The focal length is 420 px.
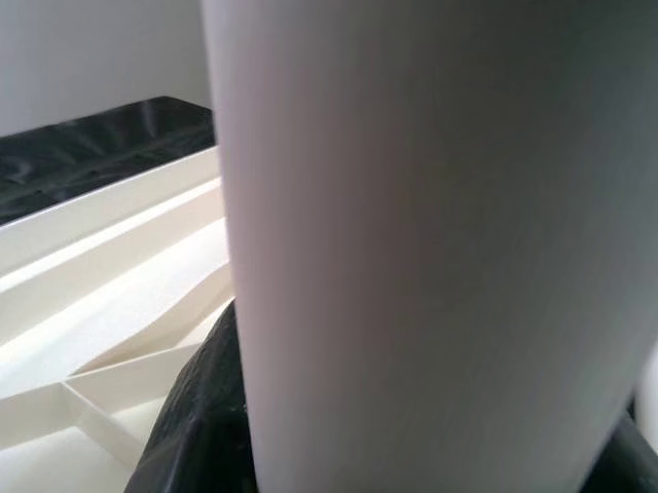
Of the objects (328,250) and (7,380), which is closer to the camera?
(328,250)

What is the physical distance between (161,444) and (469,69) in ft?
0.21

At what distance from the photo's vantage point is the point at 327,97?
0.158ft

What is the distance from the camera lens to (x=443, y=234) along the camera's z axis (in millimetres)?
49

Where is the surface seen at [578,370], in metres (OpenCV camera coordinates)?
(0.034, 0.018, 0.058)

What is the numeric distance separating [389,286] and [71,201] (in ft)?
1.02

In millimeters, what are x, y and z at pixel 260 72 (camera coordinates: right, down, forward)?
(-9, -21, 51)

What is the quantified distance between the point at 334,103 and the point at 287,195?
13 mm

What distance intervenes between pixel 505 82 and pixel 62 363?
0.809 feet

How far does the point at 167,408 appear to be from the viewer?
0.07 m

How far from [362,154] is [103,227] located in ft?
1.01

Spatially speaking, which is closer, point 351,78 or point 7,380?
point 351,78

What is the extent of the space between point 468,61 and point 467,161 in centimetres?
1.0

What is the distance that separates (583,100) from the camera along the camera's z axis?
1.76 inches

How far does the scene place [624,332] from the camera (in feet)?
0.19

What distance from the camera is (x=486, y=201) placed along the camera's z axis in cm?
4.8

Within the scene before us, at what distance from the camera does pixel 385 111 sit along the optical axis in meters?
0.05

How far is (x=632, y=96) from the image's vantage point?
0.148 feet

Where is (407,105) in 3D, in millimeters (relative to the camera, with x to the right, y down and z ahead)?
(8, -15, 46)

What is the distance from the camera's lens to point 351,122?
0.157 ft

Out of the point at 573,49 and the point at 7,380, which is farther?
the point at 7,380
